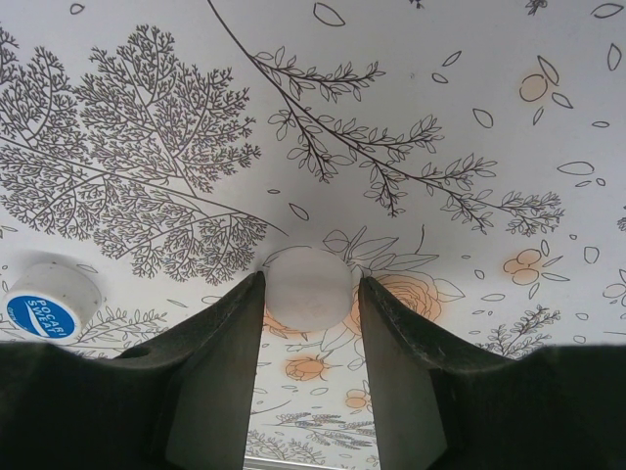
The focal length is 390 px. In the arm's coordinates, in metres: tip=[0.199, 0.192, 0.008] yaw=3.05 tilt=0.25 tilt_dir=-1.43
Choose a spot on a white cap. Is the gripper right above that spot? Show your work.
White cap: pixel (309, 281)
Going straight down, the gripper lands at: (310, 282)
Error right in the image ≈ 0.000 m
Error up in the image ≈ 0.008 m
Image right, in the arm's axes = (cos(yaw), sin(yaw)) = (cos(3.05), sin(3.05)) = (-0.996, 0.091)
Image up, in the arm's axes = (-sin(yaw), cos(yaw)) = (-0.091, -0.996)
Move = error right × image right + error up × image up = 0.000 × (-0.996, 0.091) + 0.008 × (-0.091, -0.996) = (-0.001, -0.008) m
New position = tip + move = (0.199, 0.192) + (-0.001, -0.008) = (0.198, 0.184) m
Length of the move = √((-0.001)² + (-0.008)²) = 0.008 m
Lined up (within 0.02 m)? 0.008 < 0.02, so yes
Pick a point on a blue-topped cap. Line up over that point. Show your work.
Blue-topped cap: pixel (46, 304)
Going straight down, the gripper lands at: (310, 282)
Error right in the image ≈ -0.096 m
Error up in the image ≈ -0.001 m
Image right, in the arm's axes = (cos(yaw), sin(yaw)) = (cos(3.05), sin(3.05)) = (-0.996, 0.091)
Image up, in the arm's axes = (-sin(yaw), cos(yaw)) = (-0.091, -0.996)
Move = error right × image right + error up × image up = -0.096 × (-0.996, 0.091) + (-0.001) × (-0.091, -0.996) = (0.096, -0.008) m
New position = tip + move = (0.199, 0.192) + (0.096, -0.008) = (0.295, 0.184) m
Length of the move = √(0.096² + (-0.008)²) = 0.096 m
Already lined up (within 0.02 m)? 0.096 ≥ 0.02, so no
